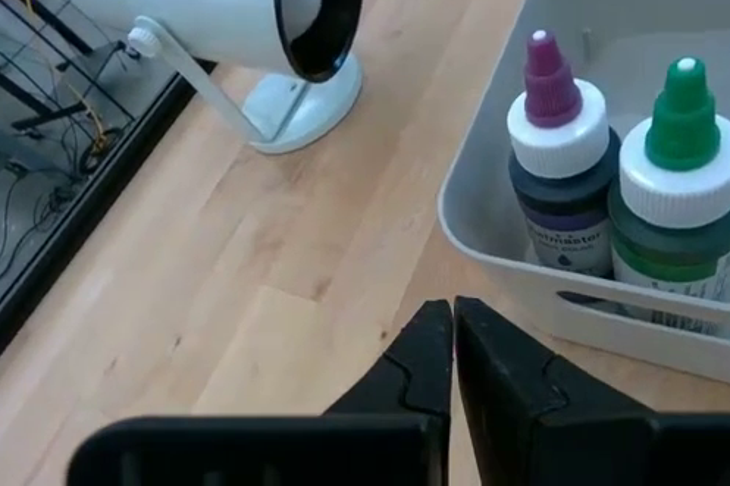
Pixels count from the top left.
depth to the green cap at (x=682, y=143) = 10.3 cm
